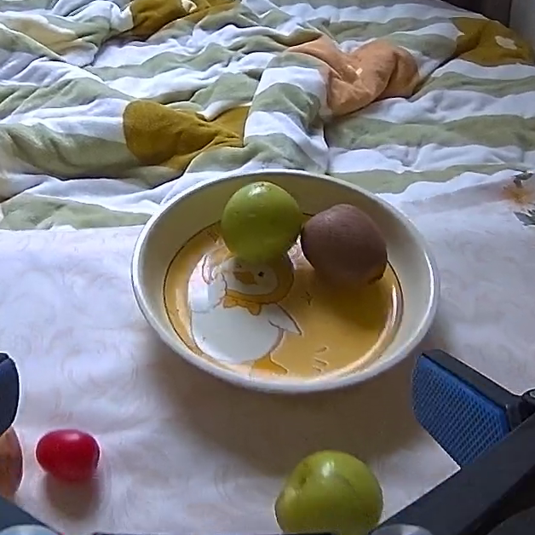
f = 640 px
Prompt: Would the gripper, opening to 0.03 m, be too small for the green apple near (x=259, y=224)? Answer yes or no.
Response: yes

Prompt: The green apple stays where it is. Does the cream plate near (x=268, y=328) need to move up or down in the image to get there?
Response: up

